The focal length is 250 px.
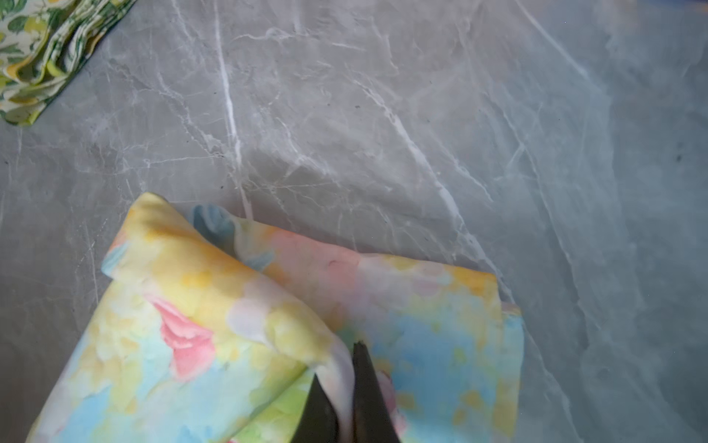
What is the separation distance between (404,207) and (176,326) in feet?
0.434

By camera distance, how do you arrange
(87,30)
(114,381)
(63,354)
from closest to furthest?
(114,381), (63,354), (87,30)

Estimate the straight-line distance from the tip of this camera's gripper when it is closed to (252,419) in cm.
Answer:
4.3

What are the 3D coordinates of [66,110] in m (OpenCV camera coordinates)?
(-0.260, -0.091, 0.230)

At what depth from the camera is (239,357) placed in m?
0.097

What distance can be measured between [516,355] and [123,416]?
18.6 cm

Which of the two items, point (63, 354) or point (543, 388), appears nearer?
point (543, 388)

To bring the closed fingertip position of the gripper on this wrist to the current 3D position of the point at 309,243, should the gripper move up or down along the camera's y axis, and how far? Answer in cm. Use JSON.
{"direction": "up", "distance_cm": 3.5}

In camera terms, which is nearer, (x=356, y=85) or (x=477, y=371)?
(x=477, y=371)

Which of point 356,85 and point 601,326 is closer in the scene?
point 601,326

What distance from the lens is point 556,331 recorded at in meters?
0.132

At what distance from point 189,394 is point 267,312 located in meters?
0.049

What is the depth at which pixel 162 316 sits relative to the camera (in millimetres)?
108

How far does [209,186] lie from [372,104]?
0.442 ft

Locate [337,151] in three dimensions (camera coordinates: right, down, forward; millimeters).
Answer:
(-6, -44, 178)

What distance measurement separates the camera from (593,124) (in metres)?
0.157

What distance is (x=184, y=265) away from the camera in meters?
0.107

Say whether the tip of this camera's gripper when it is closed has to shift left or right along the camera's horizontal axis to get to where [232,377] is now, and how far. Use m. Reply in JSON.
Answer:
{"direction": "left", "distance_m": 0.045}

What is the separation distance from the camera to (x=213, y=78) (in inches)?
8.44

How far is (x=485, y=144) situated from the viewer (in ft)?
0.538

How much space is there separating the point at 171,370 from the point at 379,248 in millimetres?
116

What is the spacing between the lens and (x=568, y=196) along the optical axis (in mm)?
148

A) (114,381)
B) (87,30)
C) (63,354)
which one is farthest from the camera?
(87,30)

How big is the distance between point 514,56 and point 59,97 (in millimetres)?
399

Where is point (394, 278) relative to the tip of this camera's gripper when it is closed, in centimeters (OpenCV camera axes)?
(2.7, -1.8, 4.5)

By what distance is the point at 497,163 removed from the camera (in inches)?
6.27

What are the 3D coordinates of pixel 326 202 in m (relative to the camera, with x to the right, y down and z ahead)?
(-0.013, -0.009, 0.170)
